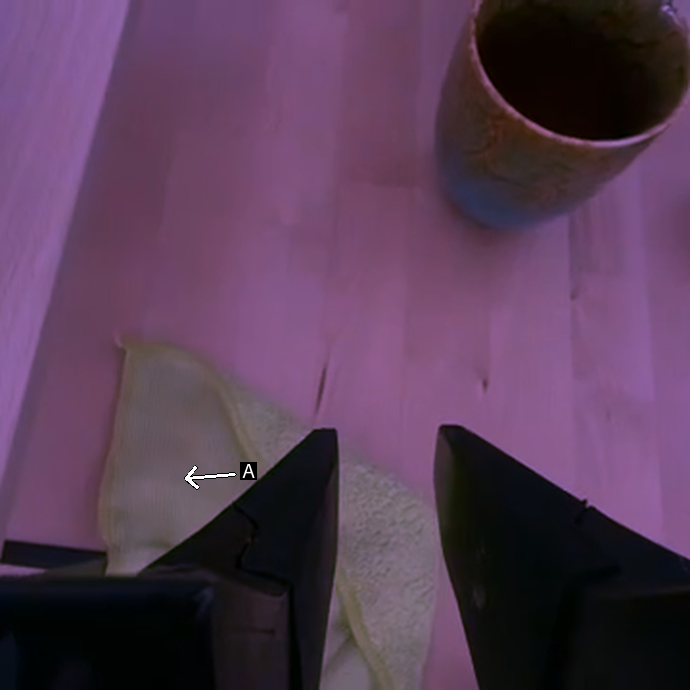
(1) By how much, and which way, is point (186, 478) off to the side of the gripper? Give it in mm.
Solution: 79 millimetres left
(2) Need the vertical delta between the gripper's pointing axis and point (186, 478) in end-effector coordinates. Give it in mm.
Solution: 108 millimetres down
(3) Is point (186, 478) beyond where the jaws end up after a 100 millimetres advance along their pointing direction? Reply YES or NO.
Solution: YES
